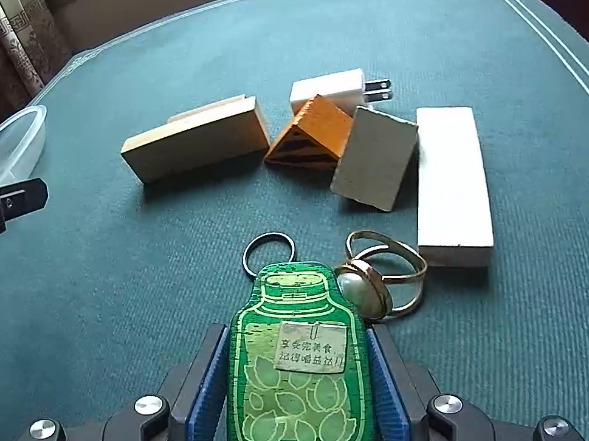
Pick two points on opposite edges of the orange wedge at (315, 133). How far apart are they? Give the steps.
Real size ~ 3.9 cm
Opposite edges: (297, 167), (332, 103)
Size in the image = sqrt((332 - 297)**2 + (167 - 103)**2) = 73 px
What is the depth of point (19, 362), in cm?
16.5
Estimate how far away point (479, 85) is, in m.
0.210
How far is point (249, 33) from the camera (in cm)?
35.8
